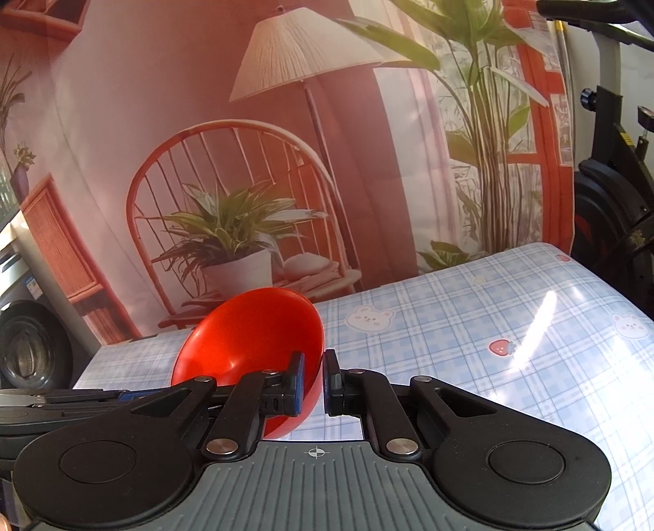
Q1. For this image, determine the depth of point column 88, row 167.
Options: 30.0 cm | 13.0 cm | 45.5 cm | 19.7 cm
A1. 45.5 cm

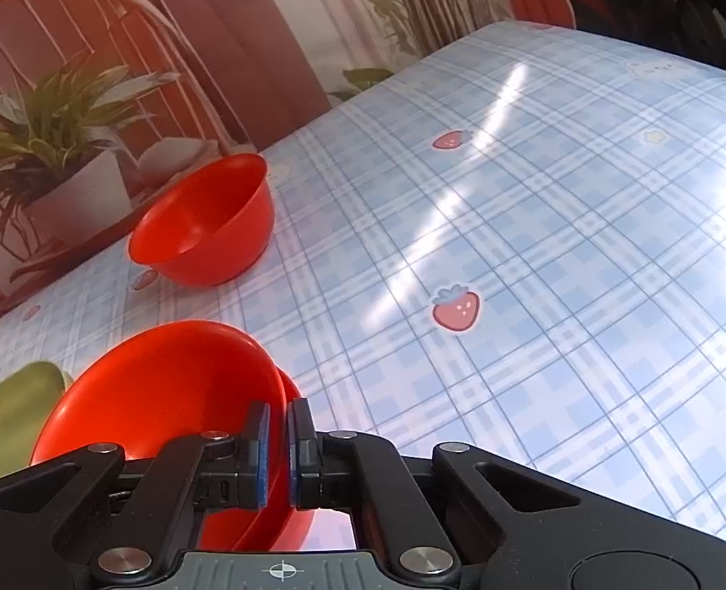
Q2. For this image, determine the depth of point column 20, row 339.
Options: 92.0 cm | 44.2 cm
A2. 44.2 cm

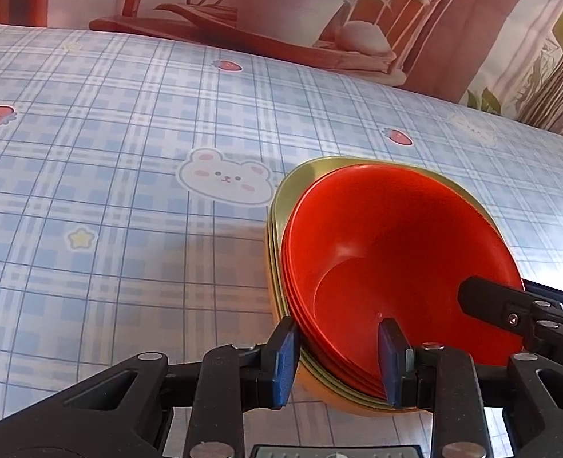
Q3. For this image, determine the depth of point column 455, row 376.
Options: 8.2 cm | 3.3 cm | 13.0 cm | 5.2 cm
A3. 8.2 cm

